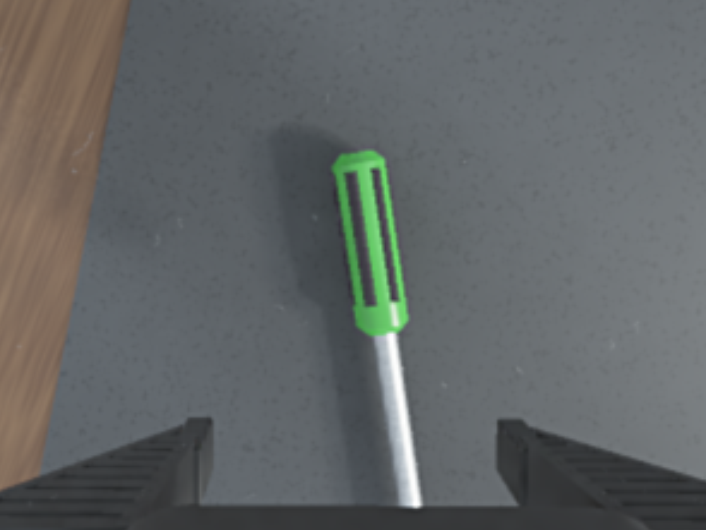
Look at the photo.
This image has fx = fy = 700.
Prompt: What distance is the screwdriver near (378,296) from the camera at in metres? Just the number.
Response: 0.211

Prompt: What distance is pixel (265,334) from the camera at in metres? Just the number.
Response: 0.228

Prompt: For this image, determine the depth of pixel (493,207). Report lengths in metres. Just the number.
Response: 0.224

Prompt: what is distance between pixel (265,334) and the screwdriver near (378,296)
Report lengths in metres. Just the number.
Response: 0.042

